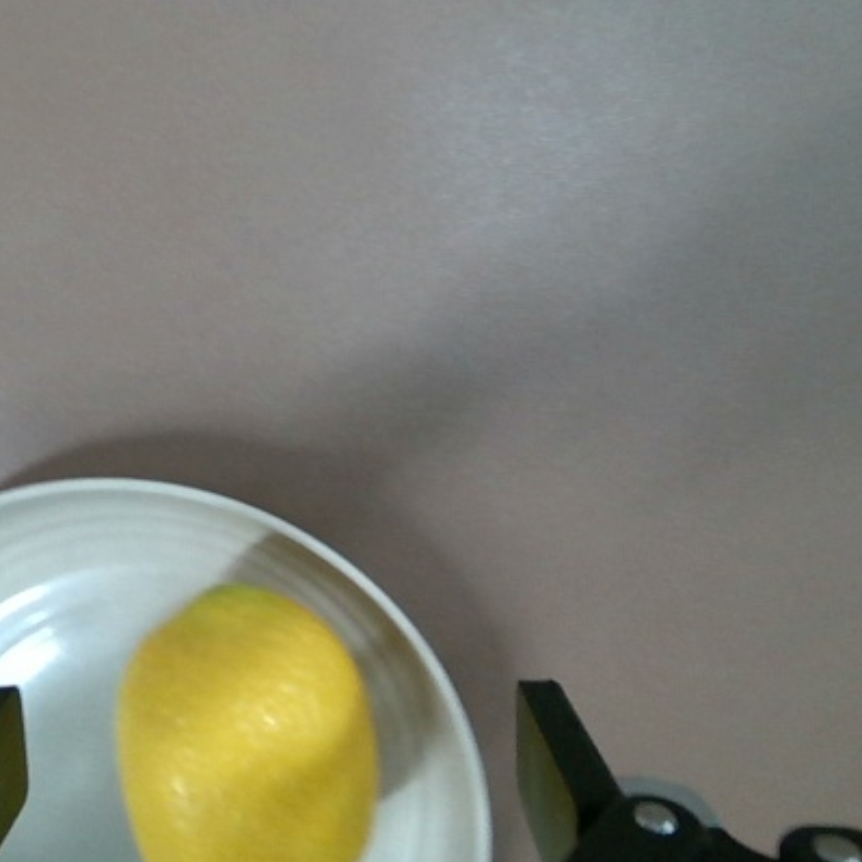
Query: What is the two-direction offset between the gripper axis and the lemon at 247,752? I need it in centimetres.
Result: Shift 1cm left and 2cm down.
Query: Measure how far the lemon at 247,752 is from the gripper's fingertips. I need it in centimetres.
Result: My estimate: 3cm.
